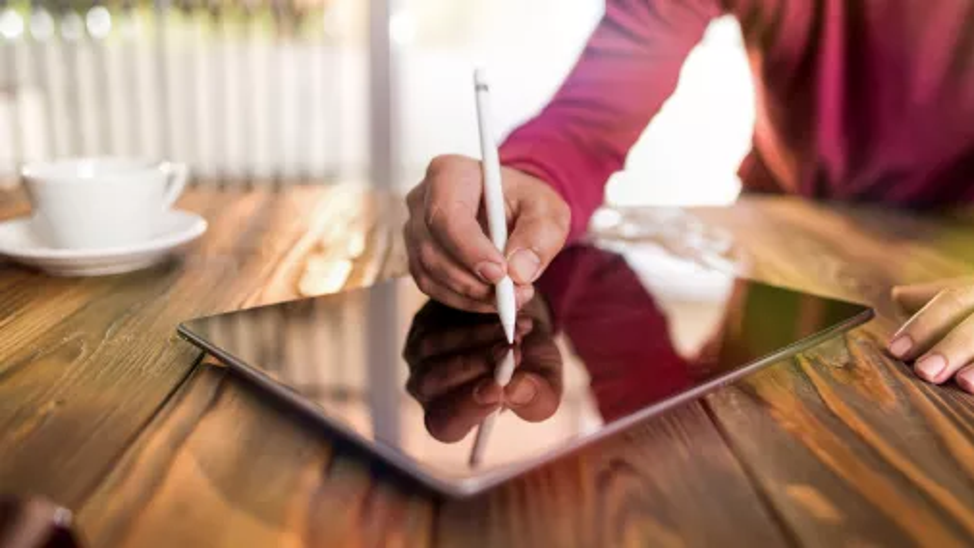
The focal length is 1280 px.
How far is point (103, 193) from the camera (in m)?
0.876
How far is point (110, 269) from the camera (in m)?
0.876
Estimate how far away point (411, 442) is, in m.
0.571
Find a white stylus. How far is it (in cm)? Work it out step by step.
Pixel: (494, 201)
Edge pixels: (479, 70), (512, 342)
Size in pixels = sqrt((512 - 479)^2 + (342 - 70)^2) = 274 px
Physical size ≈ 15.8 cm
Distance from the camera = focal length * physical size / size in pixels = 1280 * 15.8 / 274 = 73.8 cm
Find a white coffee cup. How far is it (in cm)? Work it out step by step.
Pixel: (101, 199)
Edge pixels: (31, 205), (182, 191)
Size in pixels = sqrt((182 - 31)^2 + (205 - 191)^2) = 152 px
Physical size ≈ 10.5 cm
Distance from the camera = focal length * physical size / size in pixels = 1280 * 10.5 / 152 = 88.4 cm
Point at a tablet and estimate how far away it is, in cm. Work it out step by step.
Pixel: (556, 361)
Edge pixels: (186, 338), (868, 315)
Size in pixels = sqrt((868 - 186)^2 + (338 - 315)^2) = 682 px
Physical size ≈ 36.2 cm
Distance from the camera = focal length * physical size / size in pixels = 1280 * 36.2 / 682 = 67.9 cm
